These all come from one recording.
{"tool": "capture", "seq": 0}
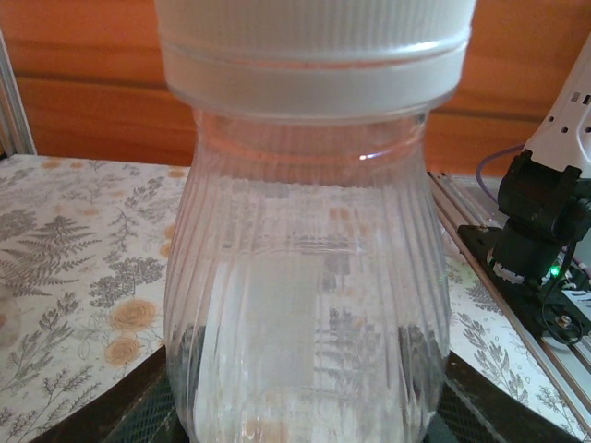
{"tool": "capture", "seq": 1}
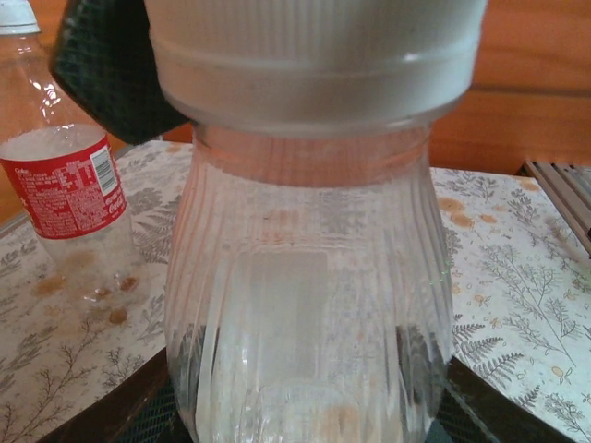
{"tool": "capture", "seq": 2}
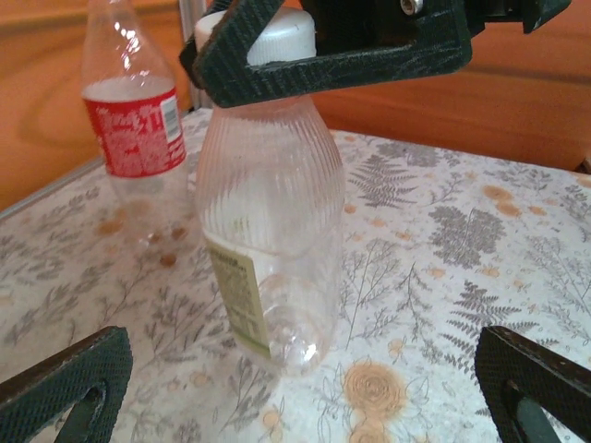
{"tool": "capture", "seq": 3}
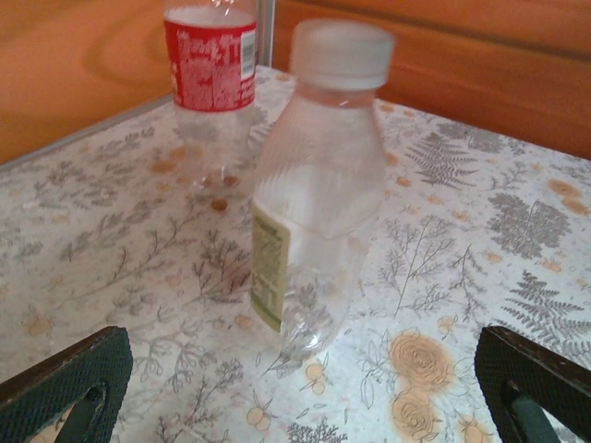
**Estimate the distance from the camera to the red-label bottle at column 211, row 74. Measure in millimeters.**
269 mm

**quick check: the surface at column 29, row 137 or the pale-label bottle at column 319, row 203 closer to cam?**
The pale-label bottle at column 319, row 203

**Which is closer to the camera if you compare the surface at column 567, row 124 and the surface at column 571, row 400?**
The surface at column 571, row 400

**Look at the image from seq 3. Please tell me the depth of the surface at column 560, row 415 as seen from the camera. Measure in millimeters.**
67 mm

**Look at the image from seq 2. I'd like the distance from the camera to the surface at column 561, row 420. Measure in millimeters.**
66 mm

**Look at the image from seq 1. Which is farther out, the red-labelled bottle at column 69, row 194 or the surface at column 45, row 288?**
The surface at column 45, row 288

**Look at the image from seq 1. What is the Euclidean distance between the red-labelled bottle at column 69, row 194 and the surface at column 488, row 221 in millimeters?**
477 mm

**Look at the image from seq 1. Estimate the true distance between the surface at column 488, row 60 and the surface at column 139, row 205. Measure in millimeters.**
575 mm

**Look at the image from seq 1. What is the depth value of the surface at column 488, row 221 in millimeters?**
482 mm

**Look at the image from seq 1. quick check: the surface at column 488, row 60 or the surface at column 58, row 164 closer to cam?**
The surface at column 58, row 164

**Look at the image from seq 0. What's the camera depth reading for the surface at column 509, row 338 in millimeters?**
363 mm

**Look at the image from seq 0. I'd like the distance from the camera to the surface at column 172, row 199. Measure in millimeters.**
532 mm

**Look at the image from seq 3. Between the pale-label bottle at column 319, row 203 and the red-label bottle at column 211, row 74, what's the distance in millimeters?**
160 mm

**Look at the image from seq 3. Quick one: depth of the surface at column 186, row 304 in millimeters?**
273 mm

